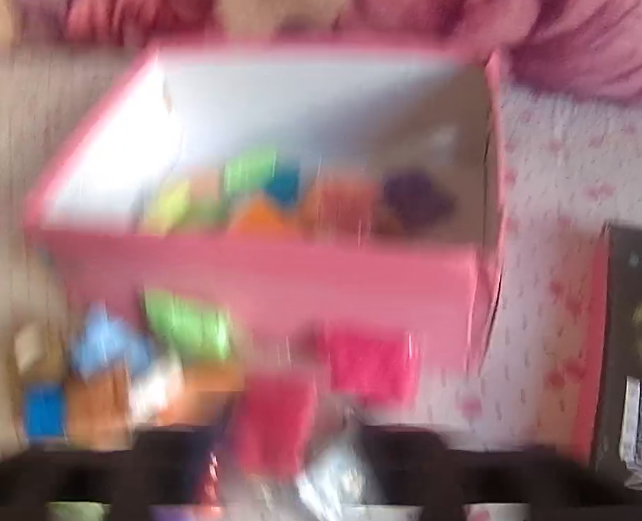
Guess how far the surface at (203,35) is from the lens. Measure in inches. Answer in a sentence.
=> In this image, the depth of the surface at (203,35) is roughly 22.2 inches.
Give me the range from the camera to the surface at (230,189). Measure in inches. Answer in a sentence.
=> The camera sees the surface at (230,189) at a depth of 16.2 inches.
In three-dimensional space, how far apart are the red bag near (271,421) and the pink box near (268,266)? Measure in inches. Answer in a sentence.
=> The red bag near (271,421) and the pink box near (268,266) are 3.0 inches apart.
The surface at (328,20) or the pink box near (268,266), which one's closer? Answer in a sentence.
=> Checking the pink box near (268,266) against the surface at (328,20), the one with less depth is the pink box near (268,266).
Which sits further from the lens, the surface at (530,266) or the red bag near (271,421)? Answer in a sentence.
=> Of the red bag near (271,421) and the surface at (530,266), the one with the larger depth is the surface at (530,266).
